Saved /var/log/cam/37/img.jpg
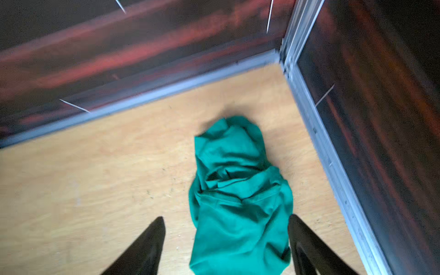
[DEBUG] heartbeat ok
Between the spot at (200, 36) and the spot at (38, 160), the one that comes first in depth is the spot at (200, 36).
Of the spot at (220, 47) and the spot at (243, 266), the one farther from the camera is the spot at (220, 47).
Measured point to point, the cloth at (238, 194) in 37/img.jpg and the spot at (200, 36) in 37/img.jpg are 26cm apart.
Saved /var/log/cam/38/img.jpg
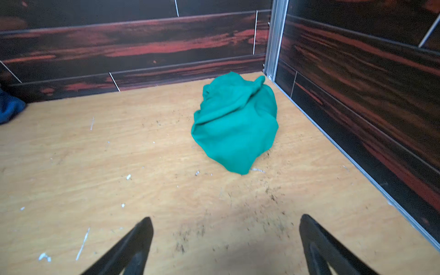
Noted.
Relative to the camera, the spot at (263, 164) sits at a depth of 25cm.
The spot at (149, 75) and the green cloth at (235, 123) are 38cm apart.
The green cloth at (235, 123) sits 24cm from the camera.
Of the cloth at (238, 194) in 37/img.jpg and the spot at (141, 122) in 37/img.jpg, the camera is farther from the spot at (141, 122) in 37/img.jpg.
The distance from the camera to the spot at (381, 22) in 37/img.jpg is 17cm.
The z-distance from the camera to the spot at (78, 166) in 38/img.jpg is 26cm.
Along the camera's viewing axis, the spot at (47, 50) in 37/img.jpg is 22cm out.
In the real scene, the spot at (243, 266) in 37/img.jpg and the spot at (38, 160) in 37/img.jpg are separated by 47cm, point to point.
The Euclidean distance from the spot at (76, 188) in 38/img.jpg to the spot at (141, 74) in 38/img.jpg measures 35cm.
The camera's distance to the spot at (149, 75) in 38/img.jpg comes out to 48cm.
